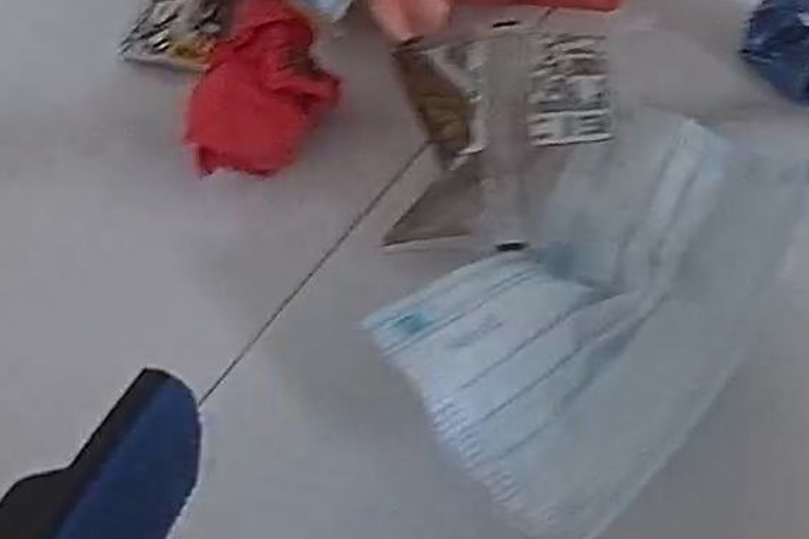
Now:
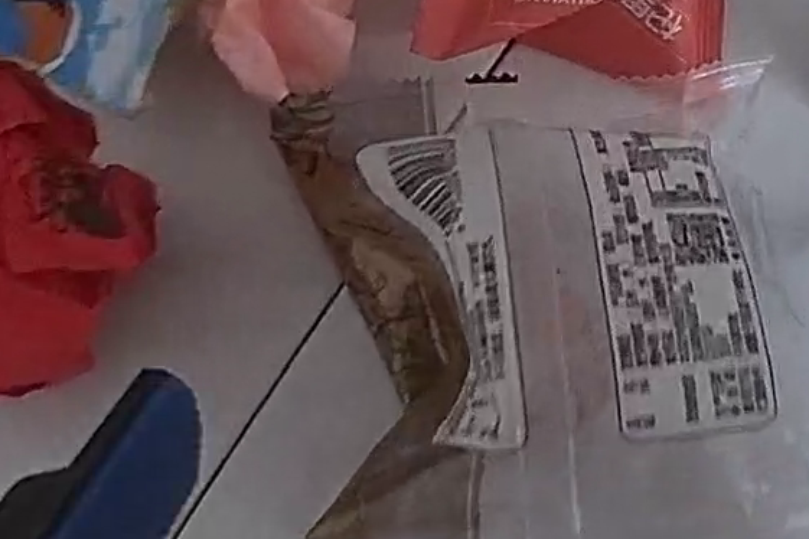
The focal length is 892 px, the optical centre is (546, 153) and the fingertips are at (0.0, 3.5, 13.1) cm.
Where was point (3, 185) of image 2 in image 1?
[264, 52]
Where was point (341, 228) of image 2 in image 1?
[432, 100]
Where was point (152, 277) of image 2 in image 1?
[327, 126]
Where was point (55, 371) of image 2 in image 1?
[280, 162]
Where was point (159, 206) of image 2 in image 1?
[339, 81]
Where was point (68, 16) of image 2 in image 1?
out of view
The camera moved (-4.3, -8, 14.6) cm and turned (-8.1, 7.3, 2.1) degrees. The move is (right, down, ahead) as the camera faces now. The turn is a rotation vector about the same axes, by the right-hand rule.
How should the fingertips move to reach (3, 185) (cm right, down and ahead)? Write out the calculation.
Match in image 1: (264, 52)
Lens distortion: significant, but it mostly cancels in the depth
Without the rotation = (264, 52) rotated by (8.1, -7.3, -2.1) degrees = (117, -74)
Disparity in y = -74 - 185 = -259 px
Pixels from centre = -74 - 153 = -227 px
Depth = (focal length * move down - pixels from centre * move ahead) / disparity = (892 * (-8) - (-227) * 14.6) / (-259) = (-7136 - (-3314.2)) / (-259) = -3821.8 / (-259) = 14.8 cm
Right of the camera ≈ -10.4 cm
Down from the camera ≈ 0.6 cm
Offset = (right, down, depth) - fingertips = (-10.4, 0.6, 14.8) - (0.0, 3.5, 13.1) = (-10.4, -2.9, 1.7) cm
Between the fingers? no
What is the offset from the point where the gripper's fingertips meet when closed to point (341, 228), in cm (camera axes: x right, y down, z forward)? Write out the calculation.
Match in image 1: (432, 100)
Lens distortion: small
Without the rotation = (432, 100) rotated by (8.1, -7.3, -2.1) degrees = (306, -25)
Disparity in y = -25 - 228 = -253 px
Pixels from centre = -25 - 153 = -178 px
Depth = (focal length * move down - pixels from centre * move ahead) / disparity = (892 * (-8) - (-178) * 14.6) / (-253) = (-7136 - (-2598.8)) / (-253) = -4537.2 / (-253) = 17.9 cm
Right of the camera = (x - centre x) * depth / focal length = (341 - 546) * 17.9 / 892 = -4.1 cm
Down from the camera = (y - centre y) * depth / focal length = (228 - 153) * 17.9 / 892 = 1.5 cm
Offset = (right, down, depth) - fingertips = (-4.1, 1.5, 17.9) - (0.0, 3.5, 13.1) = (-4.1, -2.0, 4.8) cm
Between the fingers? no
